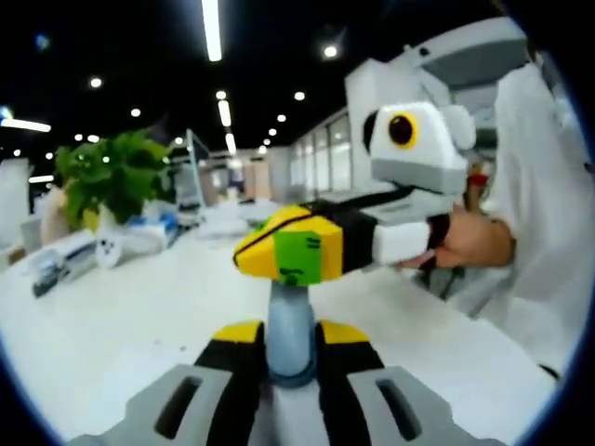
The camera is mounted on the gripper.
Of the two, the blue-grey punch handle seen at (x=290, y=316) and the point at (x=157, y=163), the farther is the point at (x=157, y=163).
Of the two, the point at (x=133, y=308) and the point at (x=315, y=360), the farther is the point at (x=133, y=308).
Of the two, the point at (x=302, y=281) and the point at (x=191, y=287), the farther is the point at (x=191, y=287).
The distance between the camera and the point at (x=267, y=375) comes out to 91 mm.
The z-distance from the camera to the point at (x=420, y=235) is 90 mm.
Between the point at (x=315, y=360) and the blue-grey punch handle seen at (x=290, y=316), the distance is 29 mm.
